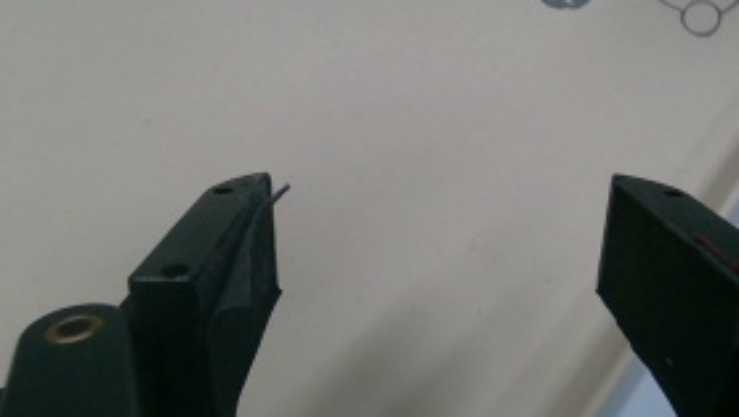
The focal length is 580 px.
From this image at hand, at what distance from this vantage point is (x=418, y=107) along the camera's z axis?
17.4cm

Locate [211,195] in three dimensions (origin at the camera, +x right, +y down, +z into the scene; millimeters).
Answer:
(-25, -2, 93)

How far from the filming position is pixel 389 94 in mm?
174

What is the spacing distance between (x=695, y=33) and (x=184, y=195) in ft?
0.60

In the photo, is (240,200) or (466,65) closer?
(240,200)

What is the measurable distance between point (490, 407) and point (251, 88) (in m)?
0.11

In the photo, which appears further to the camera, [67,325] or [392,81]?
[392,81]

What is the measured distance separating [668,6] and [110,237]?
0.668 feet

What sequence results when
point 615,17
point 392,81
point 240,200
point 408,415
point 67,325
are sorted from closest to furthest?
point 67,325
point 240,200
point 408,415
point 392,81
point 615,17

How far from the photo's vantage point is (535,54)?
18.9 cm

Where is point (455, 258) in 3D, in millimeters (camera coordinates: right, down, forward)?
(23, 13, 151)

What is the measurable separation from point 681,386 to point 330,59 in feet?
0.44

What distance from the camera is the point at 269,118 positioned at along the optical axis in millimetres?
166

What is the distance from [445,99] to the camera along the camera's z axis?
0.578 ft

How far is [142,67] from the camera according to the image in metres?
0.17

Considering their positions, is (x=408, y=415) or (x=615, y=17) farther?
(x=615, y=17)

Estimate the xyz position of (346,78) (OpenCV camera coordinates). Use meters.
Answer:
(-0.007, -0.040, 0.175)

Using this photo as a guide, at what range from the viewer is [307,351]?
0.14 metres

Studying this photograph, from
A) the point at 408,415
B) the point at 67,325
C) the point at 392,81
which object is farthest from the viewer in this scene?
the point at 392,81

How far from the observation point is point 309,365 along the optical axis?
0.13m

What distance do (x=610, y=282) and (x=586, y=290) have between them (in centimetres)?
5.6

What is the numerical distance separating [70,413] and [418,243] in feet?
0.34

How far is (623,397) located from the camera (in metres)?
0.14
